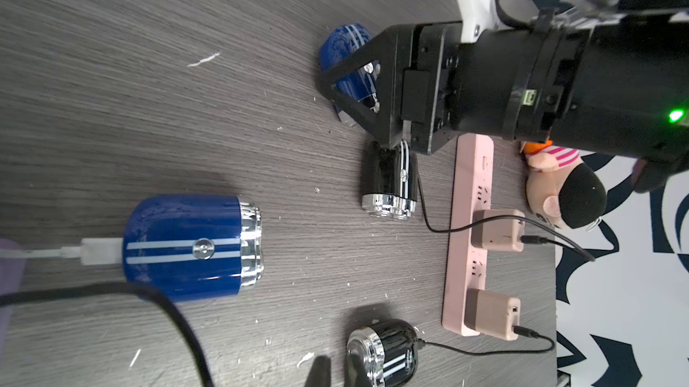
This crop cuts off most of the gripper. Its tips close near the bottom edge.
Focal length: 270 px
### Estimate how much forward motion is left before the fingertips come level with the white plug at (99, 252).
5.0 cm

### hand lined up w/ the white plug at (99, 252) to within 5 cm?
No

